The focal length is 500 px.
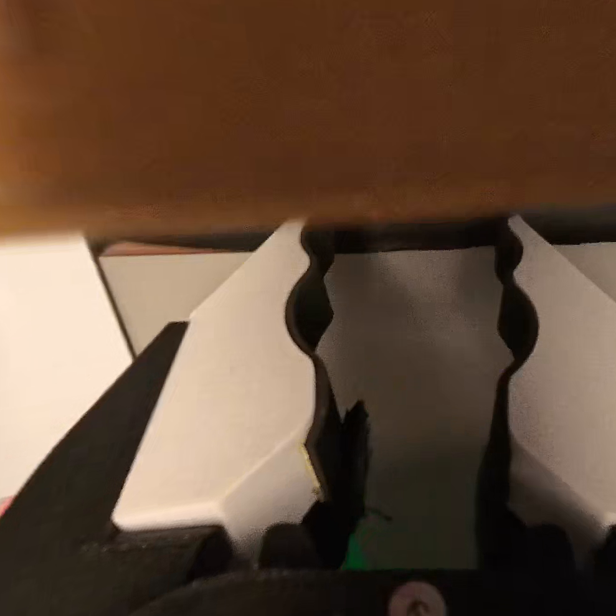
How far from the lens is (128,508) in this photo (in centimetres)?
7.1

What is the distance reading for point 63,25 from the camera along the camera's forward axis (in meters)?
0.037

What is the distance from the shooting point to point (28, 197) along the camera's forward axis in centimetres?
4.8

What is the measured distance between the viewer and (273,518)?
7.2cm

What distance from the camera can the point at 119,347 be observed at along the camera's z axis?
0.190 m

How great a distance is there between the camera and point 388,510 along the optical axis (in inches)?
7.97

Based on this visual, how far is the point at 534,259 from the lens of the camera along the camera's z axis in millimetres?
102

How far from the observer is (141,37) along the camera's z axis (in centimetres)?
3.7

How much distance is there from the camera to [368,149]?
4.0cm
